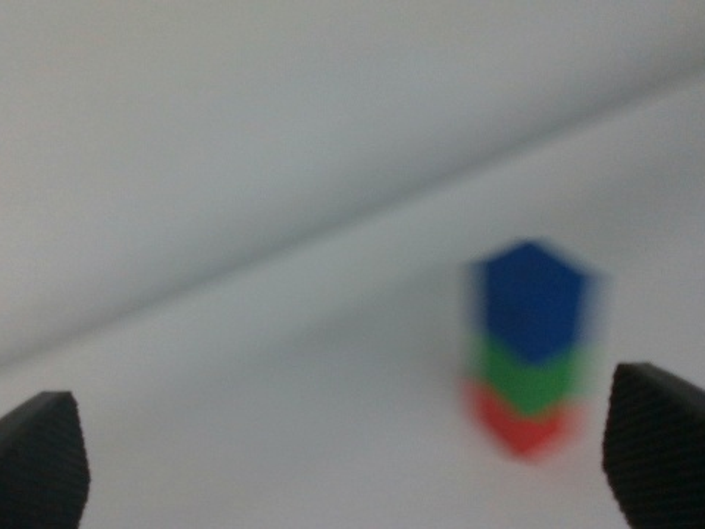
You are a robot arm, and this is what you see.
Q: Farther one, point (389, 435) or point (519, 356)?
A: point (389, 435)
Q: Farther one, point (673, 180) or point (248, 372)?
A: point (673, 180)
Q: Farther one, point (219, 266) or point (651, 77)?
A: point (651, 77)
